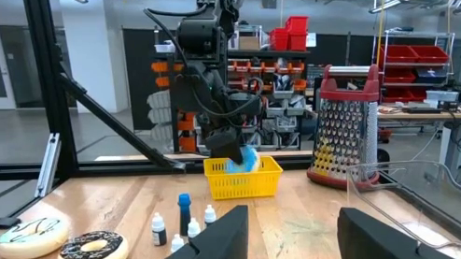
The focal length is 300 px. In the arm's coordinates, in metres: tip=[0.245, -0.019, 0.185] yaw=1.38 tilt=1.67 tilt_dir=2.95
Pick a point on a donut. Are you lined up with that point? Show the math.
Donut: at (94, 252)
Where the gripper would land if it went straight down: below the image
Gap right in the image ~ -0.217 m
Gap up in the image ~ 0.232 m
Image right, in the arm's axes = (cos(yaw), sin(yaw)) = (cos(1.38), sin(1.38)) = (0.190, 0.982)
Image up, in the arm's axes = (-sin(yaw), cos(yaw)) = (-0.982, 0.190)
Move = gap right * image right + gap up * image up = -0.217 * (0.190, 0.982) + 0.232 * (-0.982, 0.190) = (-0.269, -0.169) m
New position = tip + move = (0.245, -0.019) + (-0.269, -0.169) = (-0.024, -0.188) m
Distance to move = sqrt((-0.269)**2 + (-0.169)**2) = 0.318 m
Lined up (within 0.02 m)? 0.318 >= 0.02, so no
